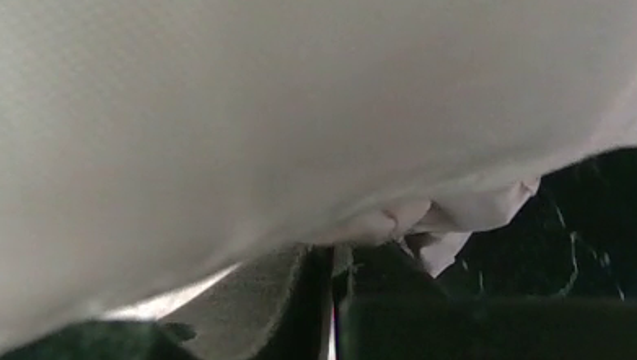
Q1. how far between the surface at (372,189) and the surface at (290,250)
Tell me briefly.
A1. About 2.0 centimetres, straight-line.

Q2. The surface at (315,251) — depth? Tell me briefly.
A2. Depth: 11.3 centimetres.

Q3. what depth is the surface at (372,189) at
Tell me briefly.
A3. 11.8 centimetres or so.

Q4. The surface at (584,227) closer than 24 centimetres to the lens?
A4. yes

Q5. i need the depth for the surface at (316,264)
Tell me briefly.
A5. Its depth is about 11.1 centimetres.

